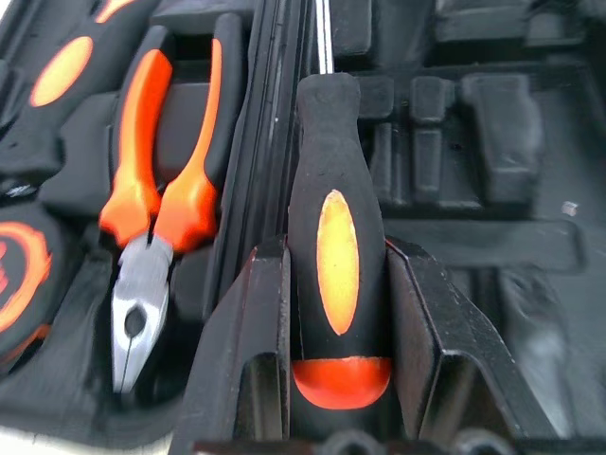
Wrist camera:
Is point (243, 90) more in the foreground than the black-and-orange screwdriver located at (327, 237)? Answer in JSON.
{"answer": false}

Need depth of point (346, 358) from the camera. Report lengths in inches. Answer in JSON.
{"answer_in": 2.8}

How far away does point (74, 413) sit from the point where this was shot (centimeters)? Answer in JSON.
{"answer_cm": 10.9}

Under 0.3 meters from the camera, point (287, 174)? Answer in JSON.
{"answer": true}

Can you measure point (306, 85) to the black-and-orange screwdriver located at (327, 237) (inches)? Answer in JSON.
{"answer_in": 1.9}

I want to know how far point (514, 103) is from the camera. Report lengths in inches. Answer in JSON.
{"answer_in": 5.1}

